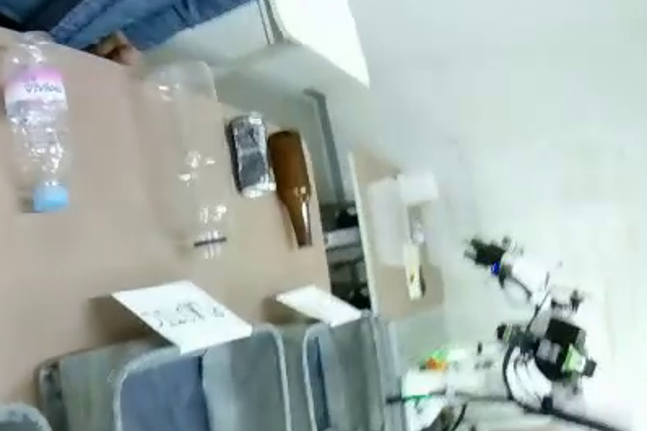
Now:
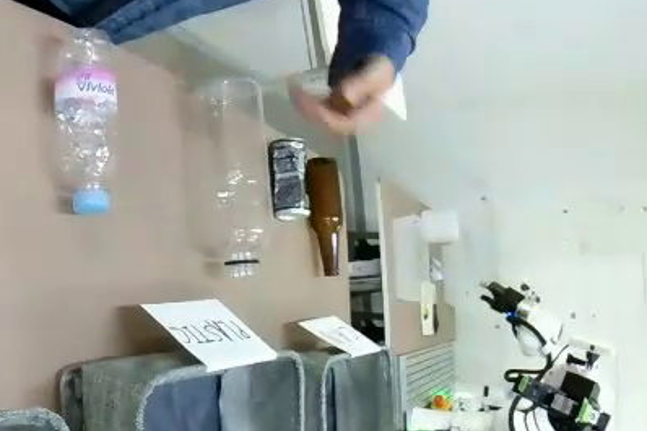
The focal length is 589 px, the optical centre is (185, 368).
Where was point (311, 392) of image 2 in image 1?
[292, 365]
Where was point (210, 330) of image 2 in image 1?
[182, 312]
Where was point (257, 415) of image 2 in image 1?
[242, 392]
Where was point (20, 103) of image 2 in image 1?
out of view
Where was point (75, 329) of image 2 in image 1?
[49, 325]
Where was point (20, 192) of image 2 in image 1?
out of view
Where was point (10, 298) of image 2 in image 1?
out of view
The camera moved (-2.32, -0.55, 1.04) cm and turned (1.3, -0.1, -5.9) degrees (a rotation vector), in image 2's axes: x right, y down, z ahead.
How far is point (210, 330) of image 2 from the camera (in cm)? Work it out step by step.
Same point in image 1: (182, 312)
Lens distortion: small
With the camera's turn undone = (182, 312) rotated by (-1.3, 0.1, 5.9) degrees = (188, 325)
Shift in x = 188 − 210 = -22 px
Pixels from centre = 188 − 185 = 3 px
Depth = (focal length × move right − pixels from centre × move ahead) / shift = (589 × (-2.32) − 3 × 1.04) / (-22) = (-1366.48 − 3.12) / (-22) = -1369.6 / (-22) = 62.3 cm
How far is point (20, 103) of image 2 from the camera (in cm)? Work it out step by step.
Same point in image 1: out of view, so can't triangulate
Estimated depth ≈ 53.2 cm
